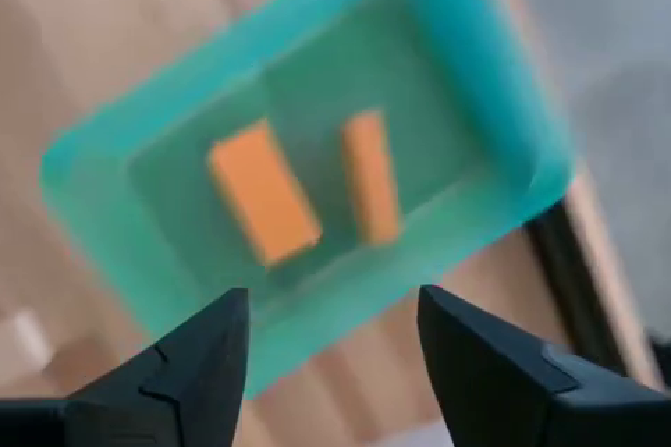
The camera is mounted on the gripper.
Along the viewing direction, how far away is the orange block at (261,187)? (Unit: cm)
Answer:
The depth is 20.8 centimeters.
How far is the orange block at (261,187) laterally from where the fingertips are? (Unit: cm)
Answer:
From here, 2.7 centimeters left.
